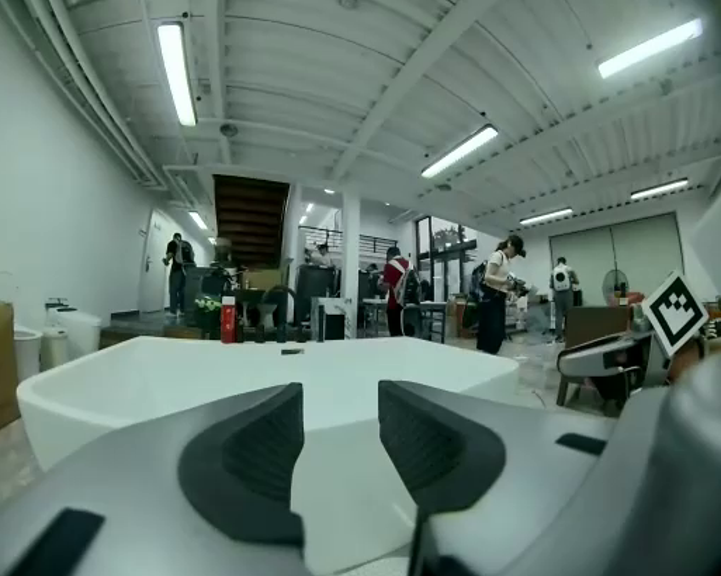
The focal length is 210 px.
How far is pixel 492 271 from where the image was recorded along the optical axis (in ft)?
6.66

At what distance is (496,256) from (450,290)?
10.733ft

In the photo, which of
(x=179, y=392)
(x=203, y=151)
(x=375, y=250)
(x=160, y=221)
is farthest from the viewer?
(x=375, y=250)

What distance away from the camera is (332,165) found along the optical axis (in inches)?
121.34

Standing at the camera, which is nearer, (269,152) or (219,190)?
(269,152)

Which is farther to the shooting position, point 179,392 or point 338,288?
point 338,288

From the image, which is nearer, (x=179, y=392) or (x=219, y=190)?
(x=179, y=392)

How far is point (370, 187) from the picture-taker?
11.844ft

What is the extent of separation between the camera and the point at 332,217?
5139 millimetres

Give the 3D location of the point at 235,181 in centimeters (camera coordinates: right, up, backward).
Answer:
(-207.5, 180.6, -298.1)

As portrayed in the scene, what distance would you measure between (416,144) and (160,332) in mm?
4195

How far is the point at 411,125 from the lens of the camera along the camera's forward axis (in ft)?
7.30

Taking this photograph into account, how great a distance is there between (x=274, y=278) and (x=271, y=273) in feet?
0.29

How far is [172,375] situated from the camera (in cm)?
53.9

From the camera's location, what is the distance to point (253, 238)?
157.29 inches

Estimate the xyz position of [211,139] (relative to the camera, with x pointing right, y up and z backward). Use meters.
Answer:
(-1.991, 2.055, -2.124)

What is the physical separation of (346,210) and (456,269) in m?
3.25

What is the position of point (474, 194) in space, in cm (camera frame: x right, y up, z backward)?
(221.2, 176.8, -369.5)

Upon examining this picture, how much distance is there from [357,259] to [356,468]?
10.220 feet

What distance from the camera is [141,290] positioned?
2.63 m

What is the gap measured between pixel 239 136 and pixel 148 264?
2.88m

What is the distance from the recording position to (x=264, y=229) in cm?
392.3

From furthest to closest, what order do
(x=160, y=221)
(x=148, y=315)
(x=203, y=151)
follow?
(x=160, y=221) → (x=148, y=315) → (x=203, y=151)
